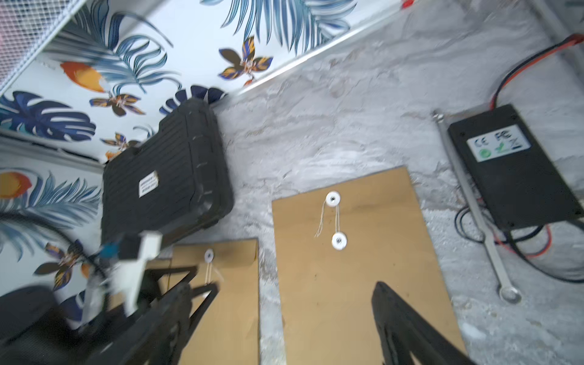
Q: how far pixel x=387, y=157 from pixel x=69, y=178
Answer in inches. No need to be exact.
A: 38 inches.
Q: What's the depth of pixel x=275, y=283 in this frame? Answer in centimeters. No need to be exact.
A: 37 centimeters.
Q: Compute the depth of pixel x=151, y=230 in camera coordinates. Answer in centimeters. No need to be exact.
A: 43 centimeters.
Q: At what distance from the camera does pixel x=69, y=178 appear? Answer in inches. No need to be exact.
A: 27 inches.
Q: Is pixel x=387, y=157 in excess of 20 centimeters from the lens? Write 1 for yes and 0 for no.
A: 1
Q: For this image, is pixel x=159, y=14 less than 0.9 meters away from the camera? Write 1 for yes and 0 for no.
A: 1
